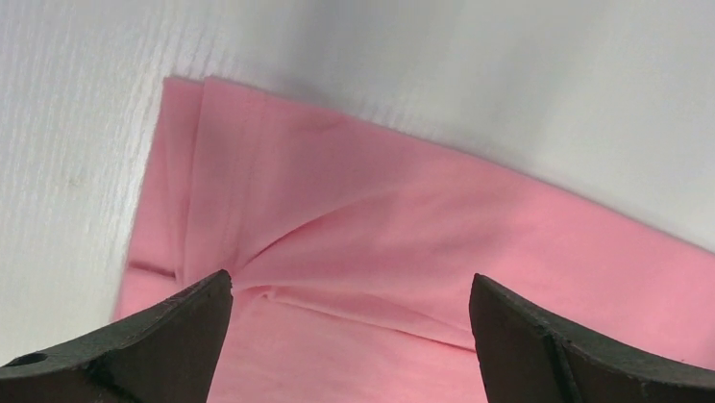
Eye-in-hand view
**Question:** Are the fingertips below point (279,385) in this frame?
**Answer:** no

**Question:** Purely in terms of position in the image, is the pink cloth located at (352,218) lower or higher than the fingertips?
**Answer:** higher

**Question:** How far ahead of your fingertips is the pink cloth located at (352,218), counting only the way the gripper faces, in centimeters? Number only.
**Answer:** 4.7

